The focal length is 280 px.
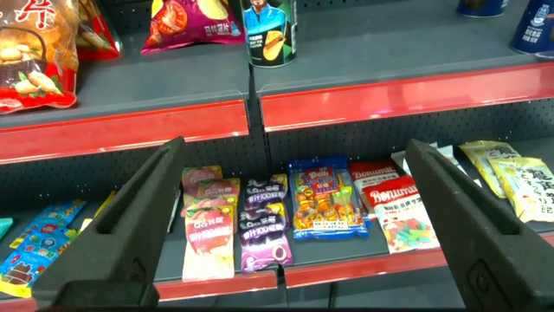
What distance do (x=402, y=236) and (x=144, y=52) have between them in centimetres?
61.7

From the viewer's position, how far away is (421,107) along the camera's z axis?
1.079ft

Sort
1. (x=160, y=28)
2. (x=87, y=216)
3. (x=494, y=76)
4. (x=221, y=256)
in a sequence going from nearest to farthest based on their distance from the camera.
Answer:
(x=494, y=76) → (x=160, y=28) → (x=221, y=256) → (x=87, y=216)

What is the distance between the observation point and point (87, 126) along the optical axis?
0.34 m

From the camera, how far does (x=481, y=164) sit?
0.74 meters

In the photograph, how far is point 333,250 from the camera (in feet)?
2.00

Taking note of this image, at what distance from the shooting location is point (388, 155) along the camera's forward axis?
805 mm

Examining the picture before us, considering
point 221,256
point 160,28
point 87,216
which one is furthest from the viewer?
point 87,216

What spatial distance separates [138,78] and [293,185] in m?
0.43

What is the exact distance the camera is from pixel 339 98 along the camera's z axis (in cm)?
32.2

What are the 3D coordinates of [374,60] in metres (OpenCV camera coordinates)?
(0.125, -0.130, 0.362)

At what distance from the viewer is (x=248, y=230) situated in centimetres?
64.9

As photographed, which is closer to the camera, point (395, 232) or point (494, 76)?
point (494, 76)

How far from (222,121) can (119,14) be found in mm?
385

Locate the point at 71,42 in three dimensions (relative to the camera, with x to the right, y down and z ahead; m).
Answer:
(-0.292, -0.170, 0.399)

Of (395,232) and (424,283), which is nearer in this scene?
(395,232)

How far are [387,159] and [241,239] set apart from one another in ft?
1.47

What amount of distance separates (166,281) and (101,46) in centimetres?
46.7

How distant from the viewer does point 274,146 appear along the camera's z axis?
29.69 inches

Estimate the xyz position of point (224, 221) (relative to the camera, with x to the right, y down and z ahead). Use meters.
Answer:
(-0.120, 0.138, 0.650)

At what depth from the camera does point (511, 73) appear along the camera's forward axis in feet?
1.05

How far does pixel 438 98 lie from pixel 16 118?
1.681 ft

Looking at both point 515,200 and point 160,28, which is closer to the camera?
point 160,28
